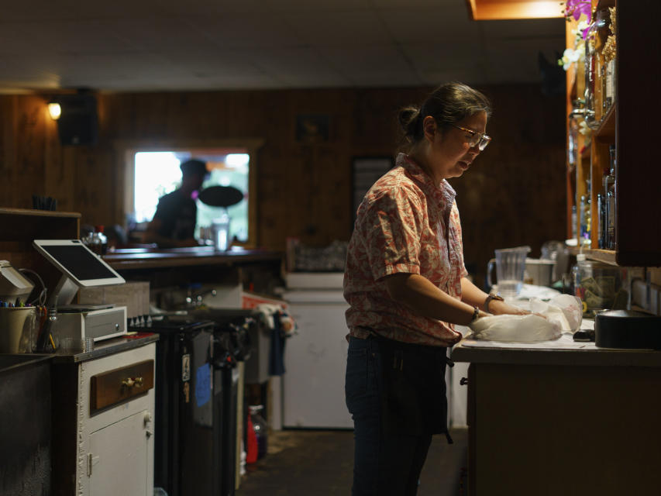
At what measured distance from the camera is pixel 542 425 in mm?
1738

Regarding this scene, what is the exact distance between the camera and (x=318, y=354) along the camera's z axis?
16.9 feet

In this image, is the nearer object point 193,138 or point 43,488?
point 43,488

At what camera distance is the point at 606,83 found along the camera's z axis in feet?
6.99

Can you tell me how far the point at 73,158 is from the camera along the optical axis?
24.1 ft

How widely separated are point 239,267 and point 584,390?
11.1 feet

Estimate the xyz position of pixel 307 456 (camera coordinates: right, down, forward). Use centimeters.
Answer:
(-14, 123, 445)

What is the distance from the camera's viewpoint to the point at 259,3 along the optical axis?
4.50 metres

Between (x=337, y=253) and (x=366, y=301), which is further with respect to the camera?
(x=337, y=253)

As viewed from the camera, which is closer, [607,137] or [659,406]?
[659,406]

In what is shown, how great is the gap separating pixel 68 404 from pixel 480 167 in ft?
16.7

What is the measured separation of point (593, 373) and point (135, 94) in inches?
251

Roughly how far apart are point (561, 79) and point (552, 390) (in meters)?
3.55

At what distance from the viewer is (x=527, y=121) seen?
6.71m

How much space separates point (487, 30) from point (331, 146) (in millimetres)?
2247

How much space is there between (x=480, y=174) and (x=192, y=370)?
437 cm

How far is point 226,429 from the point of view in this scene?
348cm

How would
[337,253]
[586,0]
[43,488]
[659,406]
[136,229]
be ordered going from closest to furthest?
[659,406] < [43,488] < [586,0] < [337,253] < [136,229]

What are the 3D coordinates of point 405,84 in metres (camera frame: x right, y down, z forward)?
(0.68, -1.48, 6.80)

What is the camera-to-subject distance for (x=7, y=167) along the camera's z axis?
292 inches

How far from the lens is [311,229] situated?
704cm

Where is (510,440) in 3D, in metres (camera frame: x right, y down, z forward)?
(0.42, 0.45, 1.75)

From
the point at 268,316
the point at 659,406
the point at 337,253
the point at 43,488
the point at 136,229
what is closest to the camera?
the point at 659,406
